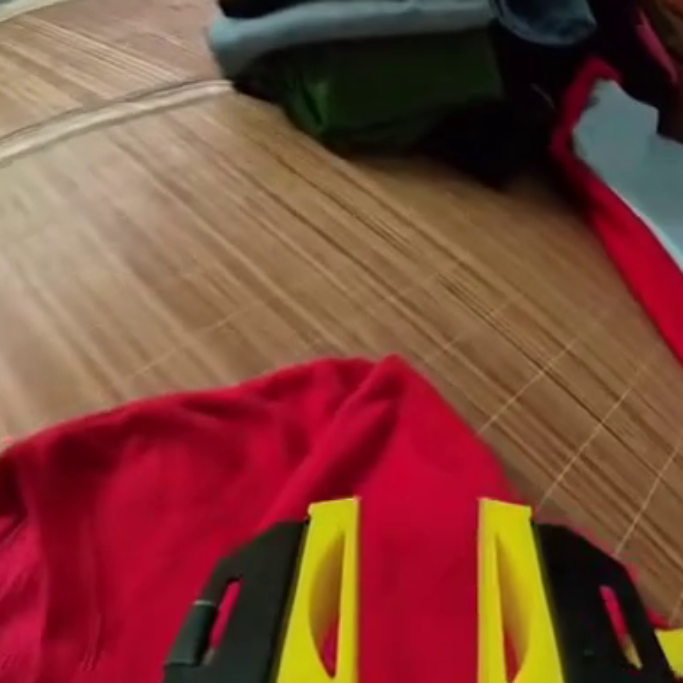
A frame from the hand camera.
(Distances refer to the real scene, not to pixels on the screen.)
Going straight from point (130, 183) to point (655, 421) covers 52.0 centimetres.
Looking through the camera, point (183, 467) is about 26.4 centimetres away.
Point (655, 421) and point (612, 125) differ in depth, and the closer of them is point (655, 421).
